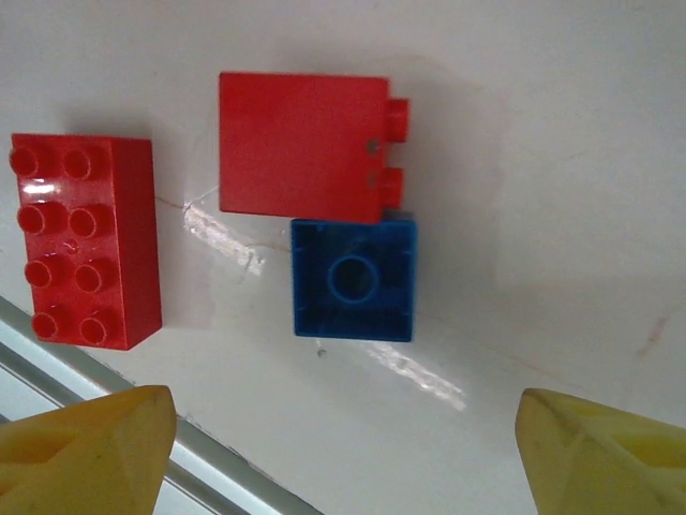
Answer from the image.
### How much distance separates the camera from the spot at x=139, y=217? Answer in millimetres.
That's 128 millimetres.

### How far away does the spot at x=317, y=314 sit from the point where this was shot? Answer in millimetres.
About 114 millimetres from the camera.

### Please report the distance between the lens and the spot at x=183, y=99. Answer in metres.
That's 0.126 metres.

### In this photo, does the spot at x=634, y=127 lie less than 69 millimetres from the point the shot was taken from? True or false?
False.

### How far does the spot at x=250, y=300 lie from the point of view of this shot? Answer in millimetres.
It's 138 millimetres away.

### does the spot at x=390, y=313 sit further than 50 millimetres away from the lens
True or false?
True.

